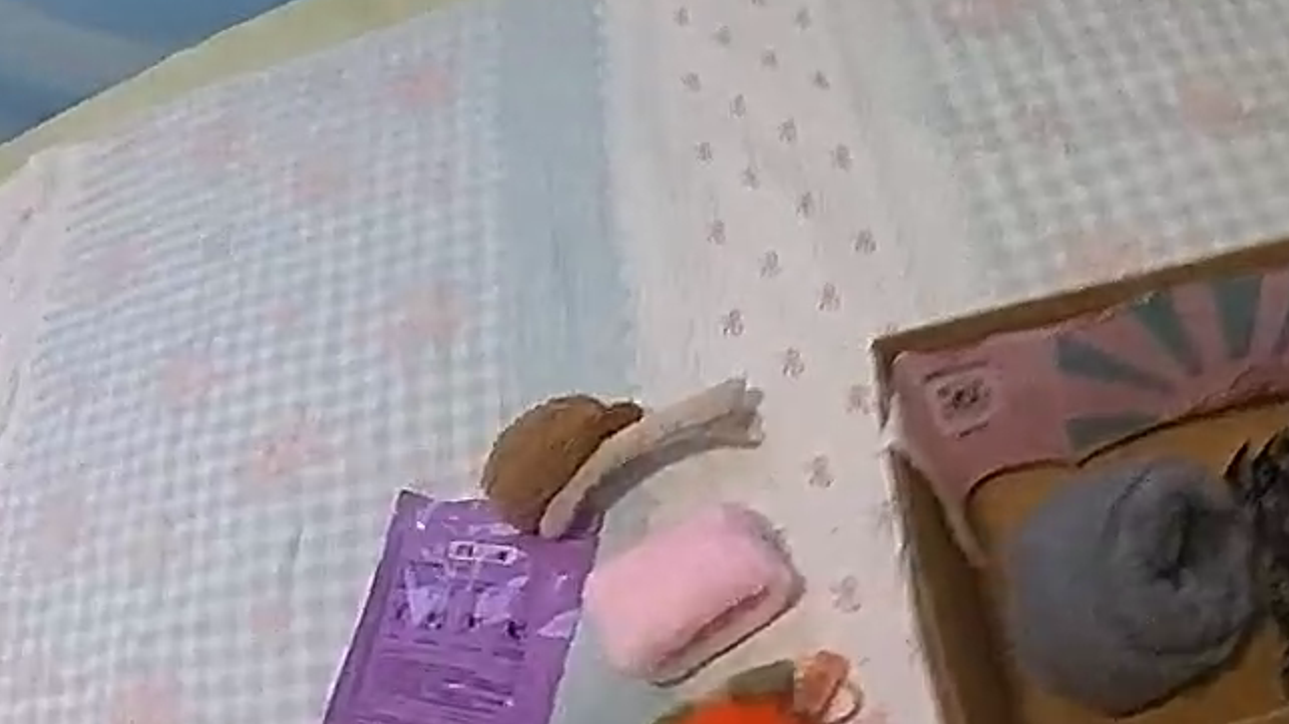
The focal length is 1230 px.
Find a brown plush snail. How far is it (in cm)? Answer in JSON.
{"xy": [576, 450], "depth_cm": 53.6}
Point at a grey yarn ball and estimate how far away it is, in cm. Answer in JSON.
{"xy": [1129, 590], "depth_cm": 40.7}
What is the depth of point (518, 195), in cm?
67.9
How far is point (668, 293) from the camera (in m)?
0.615
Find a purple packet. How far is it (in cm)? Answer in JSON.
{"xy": [452, 656], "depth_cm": 52.5}
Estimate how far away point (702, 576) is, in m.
0.494
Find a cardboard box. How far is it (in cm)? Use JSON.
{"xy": [935, 558], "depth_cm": 41.6}
